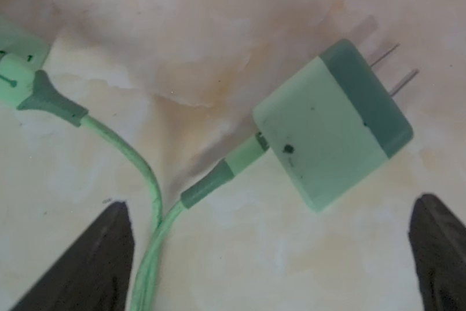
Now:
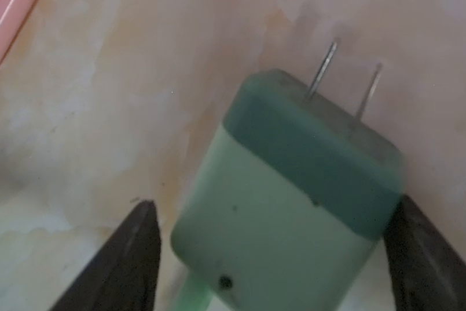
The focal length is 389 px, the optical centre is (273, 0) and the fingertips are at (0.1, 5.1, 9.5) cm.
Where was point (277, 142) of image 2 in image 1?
[351, 79]
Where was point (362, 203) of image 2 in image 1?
[392, 136]
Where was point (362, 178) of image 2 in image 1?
[397, 123]
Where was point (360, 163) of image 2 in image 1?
[397, 115]
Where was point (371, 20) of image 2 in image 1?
[399, 32]
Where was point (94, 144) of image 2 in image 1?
[171, 34]
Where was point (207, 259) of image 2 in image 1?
[280, 132]
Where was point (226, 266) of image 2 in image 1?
[292, 140]
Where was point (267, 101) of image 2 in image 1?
[355, 57]
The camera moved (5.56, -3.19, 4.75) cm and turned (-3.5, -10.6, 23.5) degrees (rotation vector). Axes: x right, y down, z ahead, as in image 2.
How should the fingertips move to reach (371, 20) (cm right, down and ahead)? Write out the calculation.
Match in image 1: (399, 32)
Lens distortion: small
Corrected for the turn = (399, 32) rotated by (3.5, 10.6, -23.5) degrees = (480, -62)
Parallax in x = 480 - 371 = 109 px
Pixels from centre = 480 - 273 = 207 px
Depth = (focal length * move right - pixels from centre * move ahead) / parallax = (389 * 5.56 - 207 * 4.75) / 109 = (2162.84 - 983.25) / 109 = 1179.59 / 109 = 10.8 cm
Right of the camera = (x - centre x) * depth / focal length = (371 - 273) * 10.8 / 389 = 2.7 cm
Down from the camera = (y - centre y) * depth / focal length = (20 - 0) * 10.8 / 389 = 0.6 cm
Offset = (right, down, depth) - fingertips = (2.7, 0.6, 10.8) - (0.1, 5.1, 9.5) = (2.6, -4.5, 1.3) cm
Between the fingers? no
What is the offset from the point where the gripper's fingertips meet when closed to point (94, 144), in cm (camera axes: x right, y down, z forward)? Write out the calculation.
Match in image 1: (171, 34)
Lens distortion: small
Corrected for the turn = (171, 34) rotated by (3.5, 10.6, -23.5) degrees = (260, 32)
Parallax in x = 260 - 94 = 166 px
Pixels from centre = 260 - 273 = -13 px
Depth = (focal length * move right - pixels from centre * move ahead) / parallax = (389 * 5.56 - (-13) * 4.75) / 166 = (2162.84 - (-61.75)) / 166 = 2224.59 / 166 = 13.4 cm
Right of the camera ~ -6.2 cm
Down from the camera ~ 4.6 cm
Offset = (right, down, depth) - fingertips = (-6.2, 4.6, 13.4) - (0.1, 5.1, 9.5) = (-6.3, -0.5, 3.9) cm
Between the fingers? no
